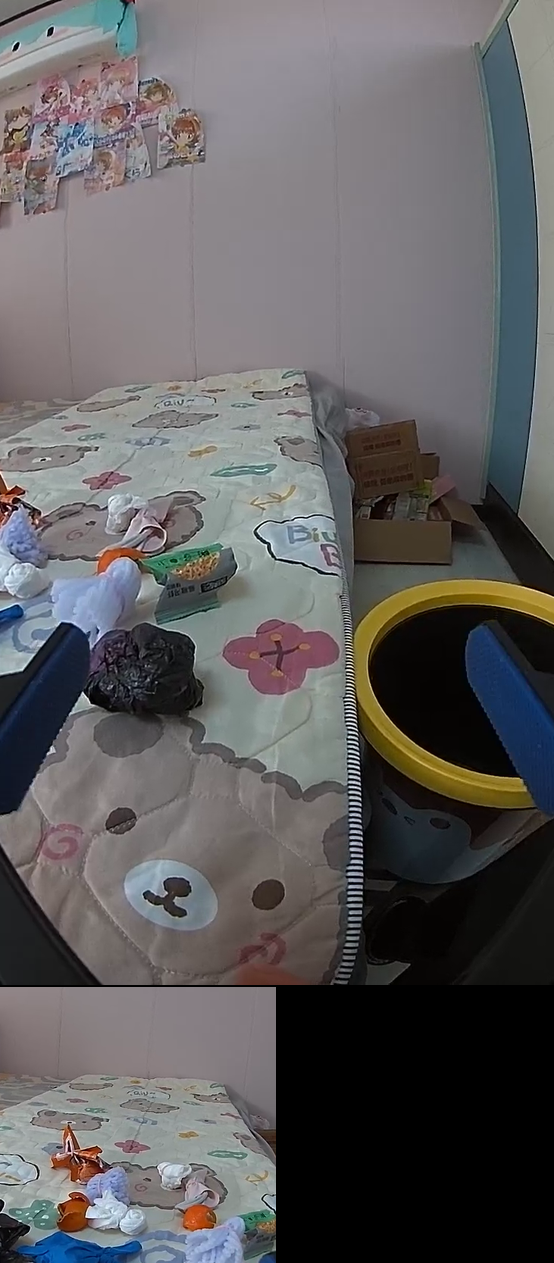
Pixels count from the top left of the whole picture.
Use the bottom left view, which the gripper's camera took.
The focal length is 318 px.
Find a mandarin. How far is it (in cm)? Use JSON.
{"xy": [200, 1216], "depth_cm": 43.5}
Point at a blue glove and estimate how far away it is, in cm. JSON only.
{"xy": [79, 1255], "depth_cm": 31.4}
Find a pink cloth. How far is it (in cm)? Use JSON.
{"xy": [200, 1190], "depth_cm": 51.0}
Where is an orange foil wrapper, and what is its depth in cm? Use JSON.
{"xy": [76, 1157], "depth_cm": 57.2}
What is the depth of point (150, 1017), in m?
1.717
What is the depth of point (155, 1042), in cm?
177.1
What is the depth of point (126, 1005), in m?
1.723
